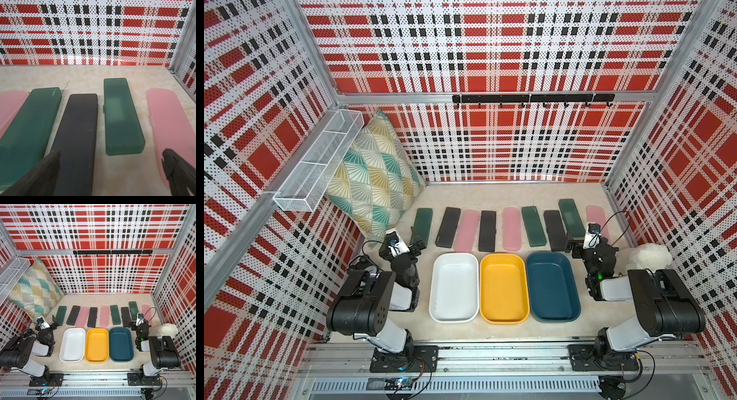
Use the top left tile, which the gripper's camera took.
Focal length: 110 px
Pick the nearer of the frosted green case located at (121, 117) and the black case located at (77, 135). The black case
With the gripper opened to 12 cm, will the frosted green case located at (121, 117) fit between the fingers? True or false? True
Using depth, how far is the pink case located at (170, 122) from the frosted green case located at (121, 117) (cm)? 11.8 cm
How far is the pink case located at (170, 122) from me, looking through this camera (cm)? 25.2 cm
